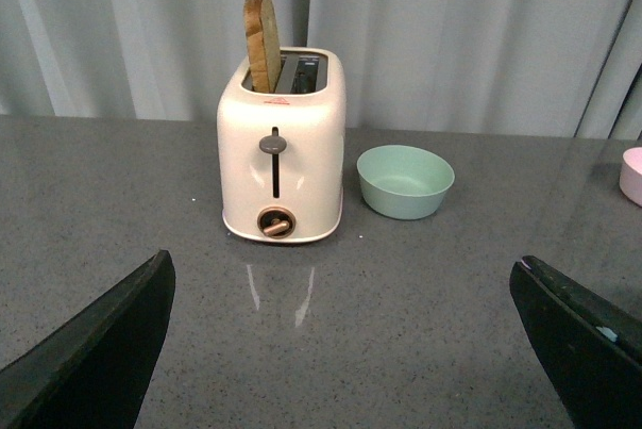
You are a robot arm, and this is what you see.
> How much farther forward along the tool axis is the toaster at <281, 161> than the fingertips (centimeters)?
About 27.7 centimeters, forward only.
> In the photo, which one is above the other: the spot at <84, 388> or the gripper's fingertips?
The gripper's fingertips appear above the spot at <84, 388> in the photo.
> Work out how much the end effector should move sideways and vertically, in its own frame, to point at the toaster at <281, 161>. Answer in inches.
It's 1.1 inches to the left and 4.5 inches down.
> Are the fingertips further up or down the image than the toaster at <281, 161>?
In the image, the fingertips appear further down.
